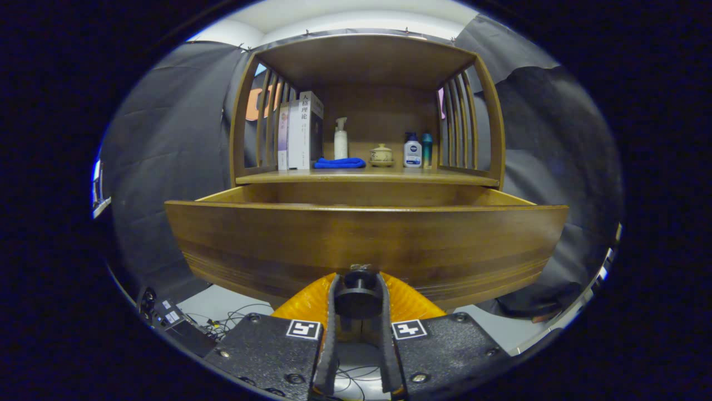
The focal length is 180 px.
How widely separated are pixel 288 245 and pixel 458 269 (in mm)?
165

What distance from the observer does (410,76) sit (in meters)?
0.438

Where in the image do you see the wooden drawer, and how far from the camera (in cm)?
(364, 236), 14.0 cm

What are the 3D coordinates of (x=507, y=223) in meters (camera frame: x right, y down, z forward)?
(0.149, 0.024, 0.135)

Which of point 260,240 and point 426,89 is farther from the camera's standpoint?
point 426,89

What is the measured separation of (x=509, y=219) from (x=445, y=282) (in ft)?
0.331

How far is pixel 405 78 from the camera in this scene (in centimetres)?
45.7

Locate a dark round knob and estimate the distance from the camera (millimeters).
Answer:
(356, 293), 105 millimeters

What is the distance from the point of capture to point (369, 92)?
56.2 cm

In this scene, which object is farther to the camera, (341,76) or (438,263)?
(341,76)

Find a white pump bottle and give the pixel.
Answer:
(340, 139)

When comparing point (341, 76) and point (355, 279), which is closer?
point (355, 279)

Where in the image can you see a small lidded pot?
[382,155]

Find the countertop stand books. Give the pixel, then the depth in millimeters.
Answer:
[300, 133], 462 millimeters

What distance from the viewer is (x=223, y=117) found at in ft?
2.352

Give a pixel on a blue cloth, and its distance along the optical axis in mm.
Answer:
(340, 163), 503 mm

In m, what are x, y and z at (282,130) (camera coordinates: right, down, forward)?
(-0.239, -0.250, 0.463)

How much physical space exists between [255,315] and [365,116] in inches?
26.91

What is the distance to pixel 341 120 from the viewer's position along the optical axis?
0.557 metres

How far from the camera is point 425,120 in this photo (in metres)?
0.584

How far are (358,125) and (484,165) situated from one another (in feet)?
2.014

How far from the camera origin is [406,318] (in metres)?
0.079

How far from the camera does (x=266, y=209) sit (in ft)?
0.439
